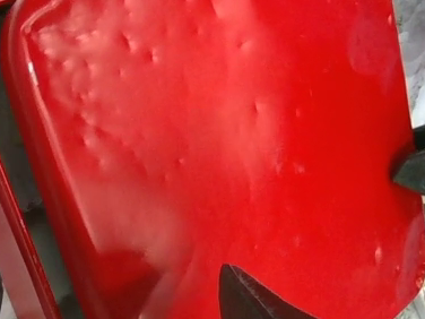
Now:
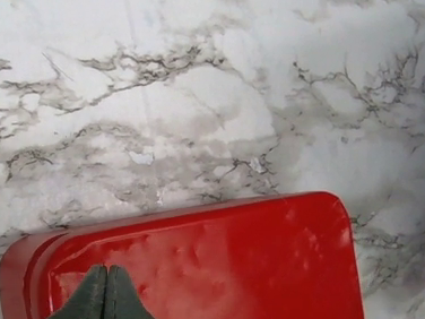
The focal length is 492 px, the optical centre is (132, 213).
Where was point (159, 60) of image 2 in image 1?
out of view
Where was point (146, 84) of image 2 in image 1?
out of view
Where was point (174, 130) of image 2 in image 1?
out of view
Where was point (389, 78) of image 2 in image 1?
out of view
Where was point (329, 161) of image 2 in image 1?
out of view
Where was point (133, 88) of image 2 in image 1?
out of view
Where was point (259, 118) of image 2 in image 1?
out of view
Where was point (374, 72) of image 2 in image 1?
out of view
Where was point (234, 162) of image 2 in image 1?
out of view
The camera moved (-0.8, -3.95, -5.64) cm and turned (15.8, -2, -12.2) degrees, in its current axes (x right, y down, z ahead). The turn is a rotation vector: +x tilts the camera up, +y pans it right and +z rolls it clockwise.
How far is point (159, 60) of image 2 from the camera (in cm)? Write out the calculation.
In image 1: out of view, so can't triangulate
Depth ≈ 29.6 cm
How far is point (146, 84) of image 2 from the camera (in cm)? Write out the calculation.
In image 1: out of view, so can't triangulate
Depth ≈ 29.1 cm
